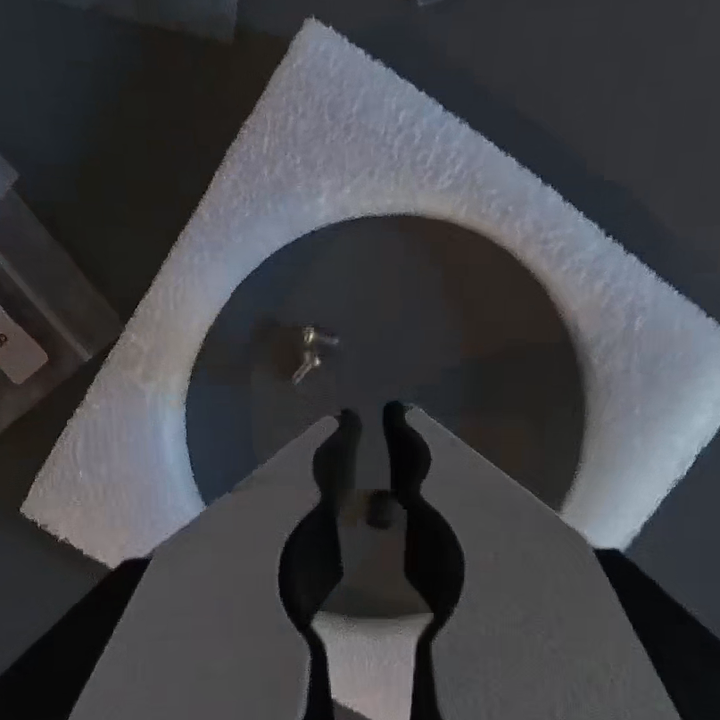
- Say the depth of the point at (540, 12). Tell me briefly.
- 16.2 cm or so.
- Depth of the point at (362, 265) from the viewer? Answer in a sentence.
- It's about 16.4 cm away.
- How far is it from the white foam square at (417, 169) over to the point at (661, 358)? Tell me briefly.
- About 6.4 cm apart.
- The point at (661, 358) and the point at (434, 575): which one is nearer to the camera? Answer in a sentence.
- It looks like the point at (434, 575) is nearer.
